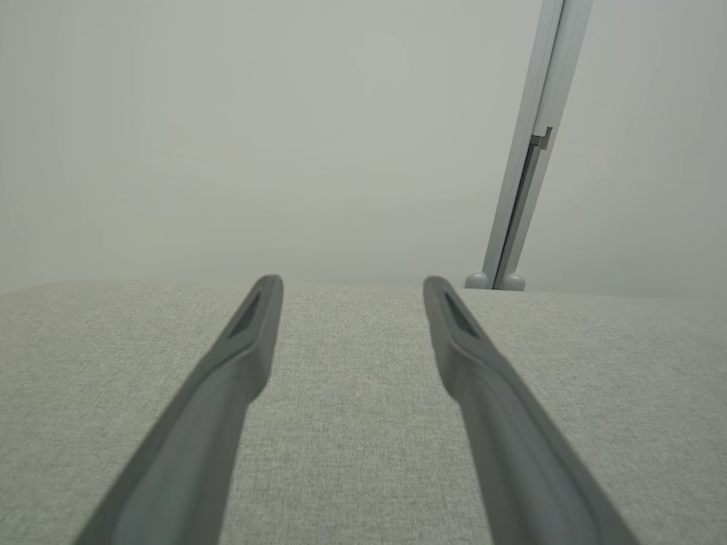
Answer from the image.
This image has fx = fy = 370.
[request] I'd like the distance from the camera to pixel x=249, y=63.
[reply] 519 millimetres
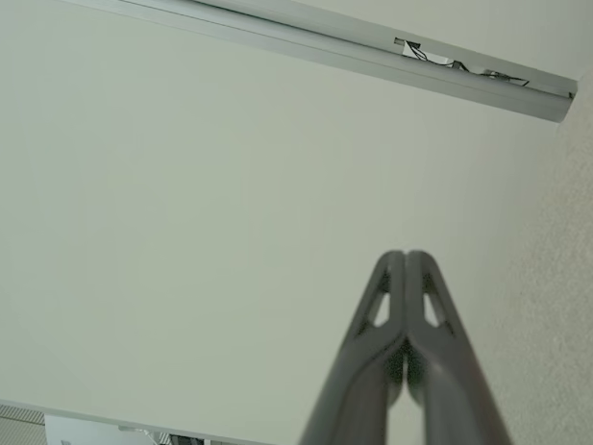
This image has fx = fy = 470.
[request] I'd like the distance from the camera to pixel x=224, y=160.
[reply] 770 millimetres
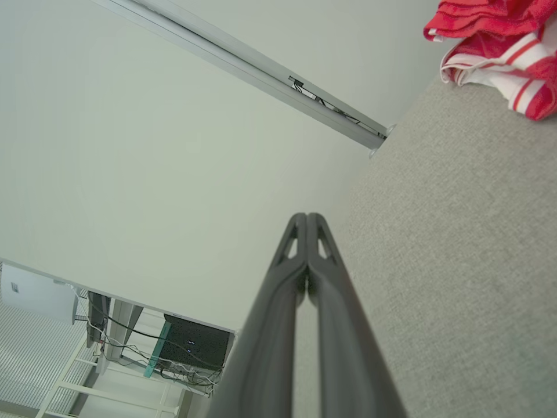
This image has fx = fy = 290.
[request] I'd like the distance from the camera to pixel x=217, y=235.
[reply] 912 millimetres
